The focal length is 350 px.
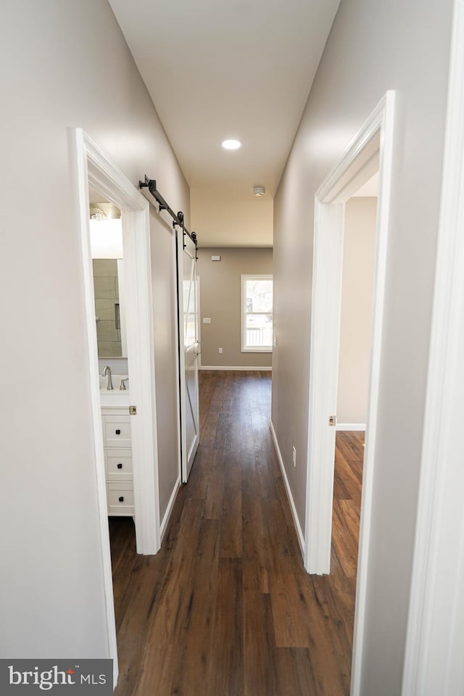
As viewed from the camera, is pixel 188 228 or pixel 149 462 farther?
pixel 188 228

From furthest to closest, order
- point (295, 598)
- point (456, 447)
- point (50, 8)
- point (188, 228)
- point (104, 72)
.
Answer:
point (188, 228), point (295, 598), point (104, 72), point (50, 8), point (456, 447)

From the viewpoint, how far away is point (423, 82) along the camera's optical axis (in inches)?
30.1

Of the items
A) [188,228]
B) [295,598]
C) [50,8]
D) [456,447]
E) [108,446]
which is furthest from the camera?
[188,228]

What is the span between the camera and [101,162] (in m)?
1.27

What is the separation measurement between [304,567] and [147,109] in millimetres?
2745

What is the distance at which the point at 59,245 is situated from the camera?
1016 millimetres

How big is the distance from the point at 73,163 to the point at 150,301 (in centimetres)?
96

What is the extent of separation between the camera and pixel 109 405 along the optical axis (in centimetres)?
227

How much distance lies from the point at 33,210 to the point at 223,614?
1.92m

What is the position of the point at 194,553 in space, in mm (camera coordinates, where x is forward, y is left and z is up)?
(2178, 230, -1266)

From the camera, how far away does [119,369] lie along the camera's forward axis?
2863 mm

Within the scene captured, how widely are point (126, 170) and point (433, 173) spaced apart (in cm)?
134

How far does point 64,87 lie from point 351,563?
8.48 ft

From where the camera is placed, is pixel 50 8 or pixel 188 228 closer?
pixel 50 8

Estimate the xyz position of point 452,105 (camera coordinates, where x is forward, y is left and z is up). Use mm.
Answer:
(654, -408, 448)

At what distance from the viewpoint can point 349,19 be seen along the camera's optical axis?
1.29 m

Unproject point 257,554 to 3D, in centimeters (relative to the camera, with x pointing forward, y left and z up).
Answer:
(218, -15, -127)

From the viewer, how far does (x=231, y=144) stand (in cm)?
263

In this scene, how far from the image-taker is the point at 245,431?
4312 millimetres

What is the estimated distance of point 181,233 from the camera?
2.86m

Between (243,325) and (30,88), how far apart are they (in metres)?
7.07

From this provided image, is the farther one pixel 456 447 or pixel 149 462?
pixel 149 462
